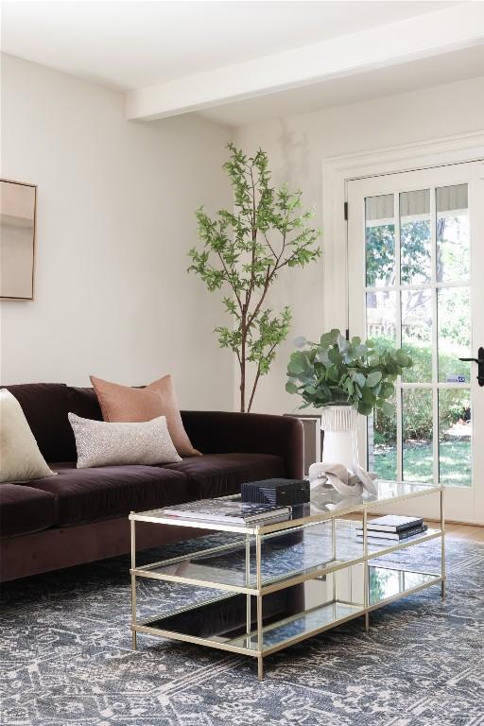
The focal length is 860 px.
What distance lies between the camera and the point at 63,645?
2.69 meters

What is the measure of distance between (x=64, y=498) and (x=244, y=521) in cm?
103

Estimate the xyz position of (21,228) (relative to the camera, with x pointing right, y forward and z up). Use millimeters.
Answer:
(-1141, 4426, 696)

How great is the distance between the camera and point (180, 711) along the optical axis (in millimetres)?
2150

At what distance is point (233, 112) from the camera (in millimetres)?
5578

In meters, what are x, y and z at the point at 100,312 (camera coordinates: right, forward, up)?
(-0.81, 4.92, 0.29)

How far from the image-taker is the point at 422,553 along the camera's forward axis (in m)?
4.08

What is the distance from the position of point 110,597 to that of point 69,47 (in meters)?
2.74

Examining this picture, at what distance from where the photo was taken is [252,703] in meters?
2.19

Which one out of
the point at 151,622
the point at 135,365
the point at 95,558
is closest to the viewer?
the point at 151,622

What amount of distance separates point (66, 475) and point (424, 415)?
246 centimetres

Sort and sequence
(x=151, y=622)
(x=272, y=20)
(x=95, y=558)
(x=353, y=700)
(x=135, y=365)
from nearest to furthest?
(x=353, y=700) < (x=151, y=622) < (x=95, y=558) < (x=272, y=20) < (x=135, y=365)

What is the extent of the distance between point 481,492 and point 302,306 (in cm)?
164

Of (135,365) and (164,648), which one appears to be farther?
(135,365)

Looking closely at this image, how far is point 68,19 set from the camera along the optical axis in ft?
13.1

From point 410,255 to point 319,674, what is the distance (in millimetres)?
3294

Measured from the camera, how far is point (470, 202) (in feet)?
16.3

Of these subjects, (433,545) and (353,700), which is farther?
(433,545)

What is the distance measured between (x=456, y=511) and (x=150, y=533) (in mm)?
2149

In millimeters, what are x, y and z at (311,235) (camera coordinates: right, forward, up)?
(451, 5559, 826)

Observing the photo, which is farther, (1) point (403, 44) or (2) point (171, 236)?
(2) point (171, 236)

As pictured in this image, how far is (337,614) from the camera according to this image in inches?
107

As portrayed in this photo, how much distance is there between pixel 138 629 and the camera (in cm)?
260
